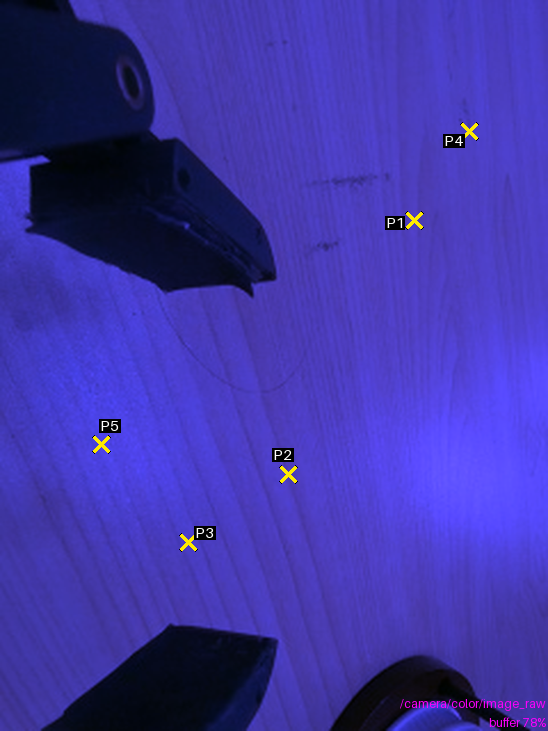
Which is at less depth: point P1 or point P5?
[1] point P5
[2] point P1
1
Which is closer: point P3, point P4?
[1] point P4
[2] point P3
2
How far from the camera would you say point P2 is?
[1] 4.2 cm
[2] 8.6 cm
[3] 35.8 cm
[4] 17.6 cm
4
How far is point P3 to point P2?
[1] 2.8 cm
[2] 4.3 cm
2
